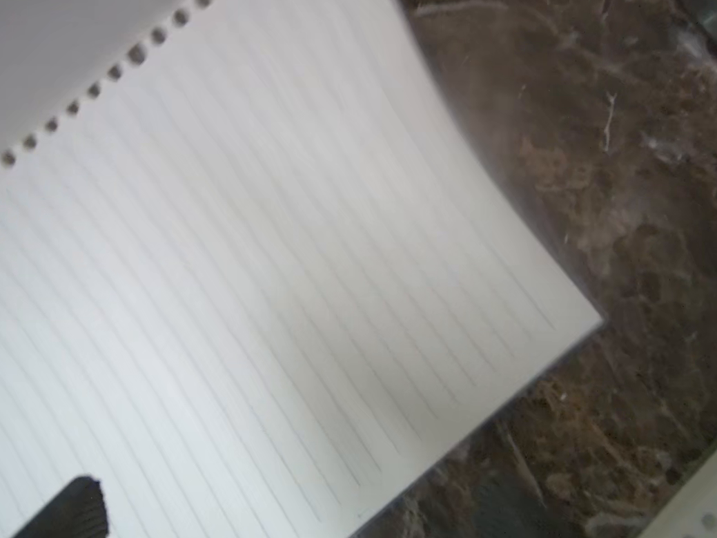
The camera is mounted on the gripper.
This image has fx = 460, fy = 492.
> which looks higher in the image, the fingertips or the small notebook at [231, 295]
the small notebook at [231, 295]
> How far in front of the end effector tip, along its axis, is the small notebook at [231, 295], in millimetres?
about 91 mm
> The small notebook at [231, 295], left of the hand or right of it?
left
